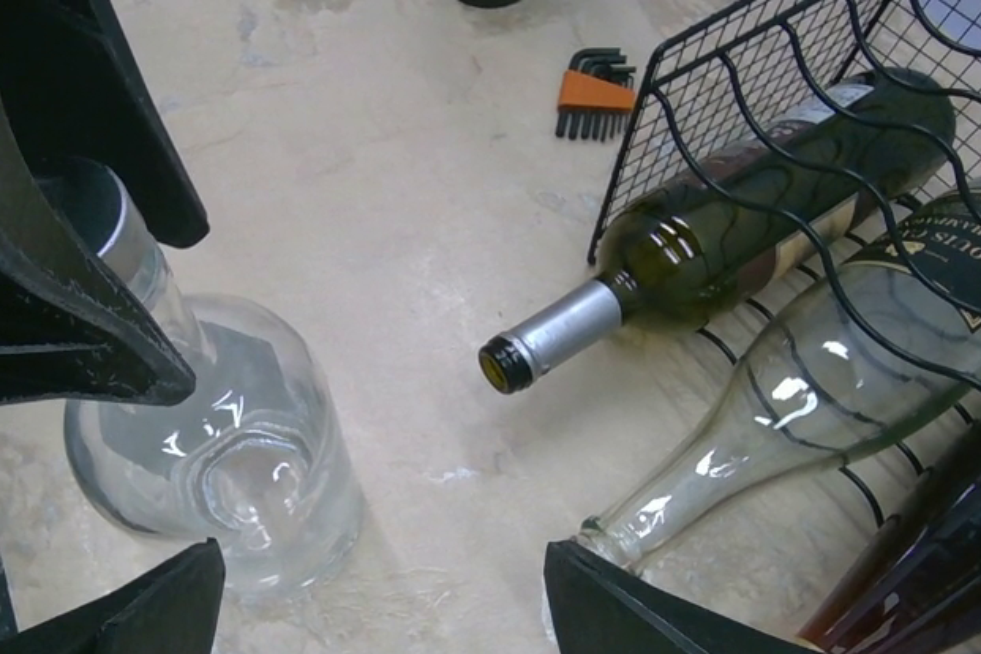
Right now, the wine bottle located at <951, 569> is 27.0 centimeters from the gripper tips.
